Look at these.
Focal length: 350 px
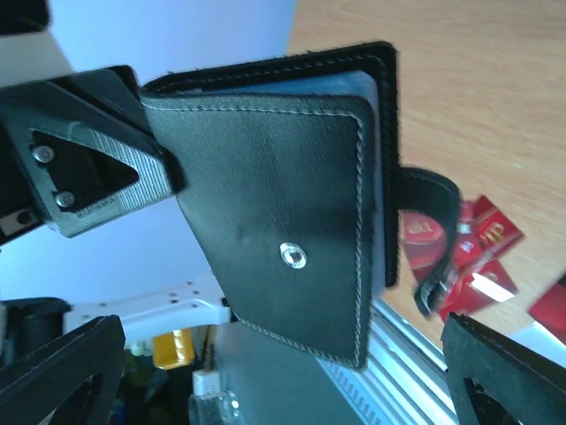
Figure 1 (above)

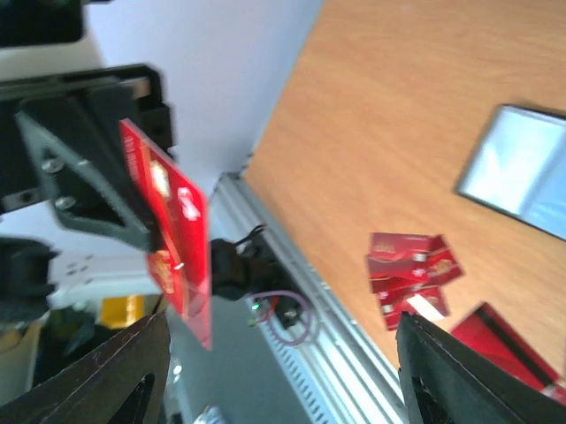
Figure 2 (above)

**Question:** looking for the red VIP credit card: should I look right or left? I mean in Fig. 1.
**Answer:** right

